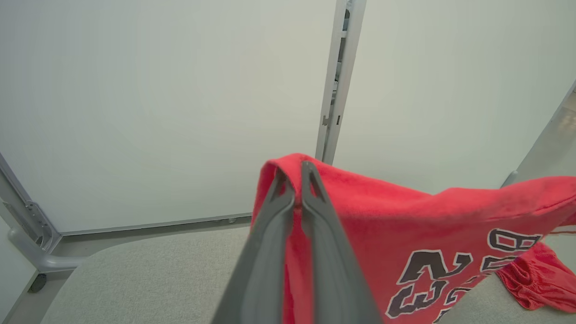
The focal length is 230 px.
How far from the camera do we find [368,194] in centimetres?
15.2

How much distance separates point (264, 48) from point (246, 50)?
0.047 m

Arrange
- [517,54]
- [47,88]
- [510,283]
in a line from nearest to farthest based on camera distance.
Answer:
[510,283], [47,88], [517,54]

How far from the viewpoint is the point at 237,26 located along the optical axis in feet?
1.871

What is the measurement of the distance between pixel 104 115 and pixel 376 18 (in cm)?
81.3

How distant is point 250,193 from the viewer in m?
0.882

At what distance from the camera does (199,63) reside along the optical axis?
60.0 centimetres

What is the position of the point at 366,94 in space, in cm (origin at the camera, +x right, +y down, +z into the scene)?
(26.3, -22.7, 74.7)

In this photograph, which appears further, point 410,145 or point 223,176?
point 410,145

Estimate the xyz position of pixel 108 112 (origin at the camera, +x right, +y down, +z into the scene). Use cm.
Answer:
(-49.8, -13.8, 61.7)

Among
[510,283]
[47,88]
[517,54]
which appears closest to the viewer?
[510,283]

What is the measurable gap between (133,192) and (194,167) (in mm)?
229

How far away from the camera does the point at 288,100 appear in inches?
27.85

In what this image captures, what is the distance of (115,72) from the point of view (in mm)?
568

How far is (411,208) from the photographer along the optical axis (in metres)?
0.156

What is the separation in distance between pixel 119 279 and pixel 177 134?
1.357ft

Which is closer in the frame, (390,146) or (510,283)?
(510,283)

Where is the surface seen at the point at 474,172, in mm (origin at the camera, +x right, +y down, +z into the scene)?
(862, 50, 1020)

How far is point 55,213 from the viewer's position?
75.4cm

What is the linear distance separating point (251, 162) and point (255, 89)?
10.22 inches

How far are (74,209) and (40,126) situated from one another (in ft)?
1.027

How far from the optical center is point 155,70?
585 millimetres

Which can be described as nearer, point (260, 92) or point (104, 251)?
point (104, 251)
